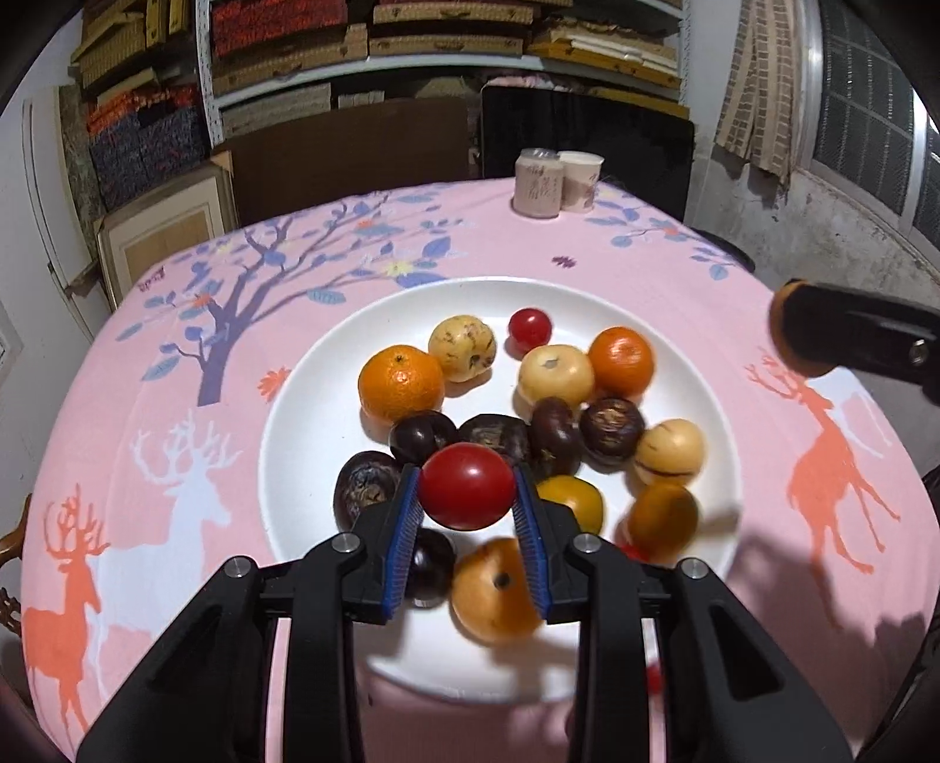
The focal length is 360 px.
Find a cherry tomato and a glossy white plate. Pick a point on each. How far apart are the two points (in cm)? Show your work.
Cherry tomato: at (467, 485), depth ≈ 10.3 cm
Glossy white plate: at (305, 411), depth ≈ 18.8 cm
Difference across the image ≈ 9.1 cm
Depth difference = 18.8 - 10.3 = 8.5 cm
Total distance = √(difference across the image² + depth difference²) = √(9.1² + 8.5²) = 12.5 cm
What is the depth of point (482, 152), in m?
1.047
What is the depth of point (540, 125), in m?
0.989
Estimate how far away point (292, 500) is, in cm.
15.4
